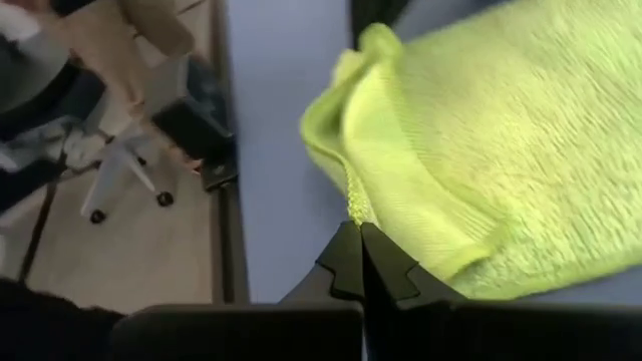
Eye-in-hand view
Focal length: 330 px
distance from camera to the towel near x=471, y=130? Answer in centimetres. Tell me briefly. From where the picture was taken, the towel near x=471, y=130 is about 14.8 centimetres away.
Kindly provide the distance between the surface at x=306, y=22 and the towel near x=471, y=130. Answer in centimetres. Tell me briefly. distance from the surface at x=306, y=22 to the towel near x=471, y=130 is roughly 18.1 centimetres
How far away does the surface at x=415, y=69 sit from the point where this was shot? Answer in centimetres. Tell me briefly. The estimated depth of the surface at x=415, y=69 from the camera is 17.9 centimetres.
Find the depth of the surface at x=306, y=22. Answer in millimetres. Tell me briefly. Looking through the camera, the surface at x=306, y=22 is about 268 millimetres away.
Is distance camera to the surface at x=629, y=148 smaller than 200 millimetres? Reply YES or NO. YES
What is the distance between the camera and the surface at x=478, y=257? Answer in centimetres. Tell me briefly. Relative to the camera, the surface at x=478, y=257 sits at a depth of 11.4 centimetres.
